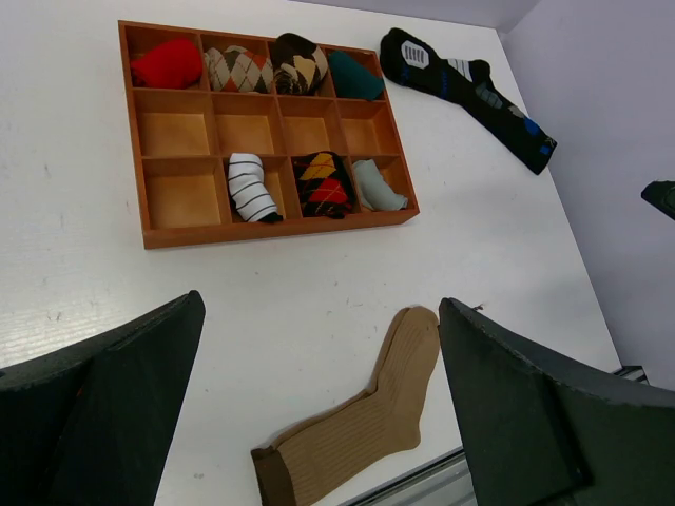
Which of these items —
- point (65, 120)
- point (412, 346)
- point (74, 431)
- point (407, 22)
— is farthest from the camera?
point (407, 22)

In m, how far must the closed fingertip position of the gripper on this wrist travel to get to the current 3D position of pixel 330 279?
0.388

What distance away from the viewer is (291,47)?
1.727ft

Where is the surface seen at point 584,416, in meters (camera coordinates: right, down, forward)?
(0.038, 0.024, 0.062)

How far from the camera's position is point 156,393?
0.112m

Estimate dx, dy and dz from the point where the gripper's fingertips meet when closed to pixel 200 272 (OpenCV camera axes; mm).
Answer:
(-149, 2, 324)

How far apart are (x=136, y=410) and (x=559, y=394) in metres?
0.094

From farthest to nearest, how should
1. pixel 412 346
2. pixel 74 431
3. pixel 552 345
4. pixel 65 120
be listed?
pixel 552 345
pixel 412 346
pixel 65 120
pixel 74 431

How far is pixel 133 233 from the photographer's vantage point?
45.5 centimetres

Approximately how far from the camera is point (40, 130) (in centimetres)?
44.3

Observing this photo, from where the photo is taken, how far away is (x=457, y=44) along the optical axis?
30.31 inches

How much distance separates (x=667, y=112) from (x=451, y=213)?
14.47 inches

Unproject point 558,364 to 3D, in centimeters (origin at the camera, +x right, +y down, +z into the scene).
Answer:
(4.7, 2.3, 8.6)

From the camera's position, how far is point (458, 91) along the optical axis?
719 mm

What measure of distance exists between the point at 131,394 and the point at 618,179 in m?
0.834

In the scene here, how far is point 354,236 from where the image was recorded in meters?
0.569

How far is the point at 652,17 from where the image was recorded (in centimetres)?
63.6

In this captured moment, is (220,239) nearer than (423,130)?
Yes

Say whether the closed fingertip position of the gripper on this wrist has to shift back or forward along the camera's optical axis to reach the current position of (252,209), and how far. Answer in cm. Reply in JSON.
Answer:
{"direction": "forward", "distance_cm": 31.9}

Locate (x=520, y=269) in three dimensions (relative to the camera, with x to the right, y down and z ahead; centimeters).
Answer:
(30.6, 2.3, 68.1)

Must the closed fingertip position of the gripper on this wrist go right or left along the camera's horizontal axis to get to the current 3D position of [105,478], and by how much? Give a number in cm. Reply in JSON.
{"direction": "left", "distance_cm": 4.4}

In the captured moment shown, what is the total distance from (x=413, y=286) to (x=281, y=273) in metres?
0.195

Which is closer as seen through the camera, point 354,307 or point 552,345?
point 354,307

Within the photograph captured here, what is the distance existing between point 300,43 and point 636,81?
55.3 cm

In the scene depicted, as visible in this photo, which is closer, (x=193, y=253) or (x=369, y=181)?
(x=193, y=253)

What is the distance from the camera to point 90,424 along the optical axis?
82 mm

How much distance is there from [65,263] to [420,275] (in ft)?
1.432
